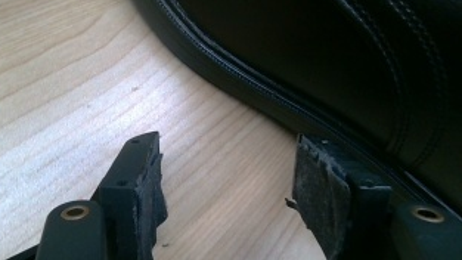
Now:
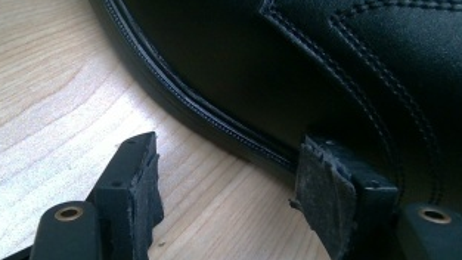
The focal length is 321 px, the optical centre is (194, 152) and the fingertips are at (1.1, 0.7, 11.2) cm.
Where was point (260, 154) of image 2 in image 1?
[270, 101]
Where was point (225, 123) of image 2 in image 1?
[237, 70]
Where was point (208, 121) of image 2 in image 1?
[221, 68]
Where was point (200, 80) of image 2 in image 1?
[216, 25]
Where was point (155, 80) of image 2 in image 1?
[172, 27]
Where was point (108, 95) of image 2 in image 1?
[125, 43]
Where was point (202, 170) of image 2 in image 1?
[213, 119]
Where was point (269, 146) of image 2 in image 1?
[285, 95]
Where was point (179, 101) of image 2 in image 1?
[195, 47]
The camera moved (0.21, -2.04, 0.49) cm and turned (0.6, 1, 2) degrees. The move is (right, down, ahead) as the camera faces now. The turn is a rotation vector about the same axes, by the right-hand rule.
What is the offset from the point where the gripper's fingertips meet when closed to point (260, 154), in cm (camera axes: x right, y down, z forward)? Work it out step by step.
In image 1: (270, 101)
Lens distortion: small
With the camera's turn undone = (270, 101) rotated by (-0.6, -1, -2) degrees = (262, 102)
Shift in y = 102 - 154 = -52 px
Pixels from centre = 102 - 152 = -50 px
Depth = (focal length × move down - pixels from centre × move ahead) / shift = (321 × (-2.04) - (-50) × 0.49) / (-52) = (-654.84 - (-24.5)) / (-52) = -630.34 / (-52) = 12.1 cm
Right of the camera = (x - centre x) × depth / focal length = (260 - 194) × 12.1 / 321 = 2.5 cm
Down from the camera = (y - centre y) × depth / focal length = (154 - 152) × 12.1 / 321 = 0.1 cm
From the fingertips = (right, down, depth) - fingertips = (2.5, 0.1, 12.1) - (1.1, 0.7, 11.2) = (1.4, -0.6, 0.9) cm
Is that point where the fingertips would close? maybe
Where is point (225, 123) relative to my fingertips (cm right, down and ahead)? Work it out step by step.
In image 1: (237, 70)
Lens distortion: small
With the camera's turn undone = (237, 70) rotated by (-0.6, -1, -2) degrees = (228, 72)
Shift in y = 72 - 123 = -51 px
Pixels from centre = 72 - 152 = -80 px
Depth = (focal length × move down - pixels from centre × move ahead) / shift = (321 × (-2.04) - (-80) × 0.49) / (-51) = (-654.84 - (-39.2)) / (-51) = -615.64 / (-51) = 12.1 cm
Right of the camera = (x - centre x) × depth / focal length = (225 - 194) × 12.1 / 321 = 1.2 cm
Down from the camera = (y - centre y) × depth / focal length = (123 - 152) × 12.1 / 321 = -1.1 cm
From the fingertips = (right, down, depth) - fingertips = (1.2, -1.1, 12.1) - (1.1, 0.7, 11.2) = (0.1, -1.8, 0.9) cm
Is that point where the fingertips would close? maybe
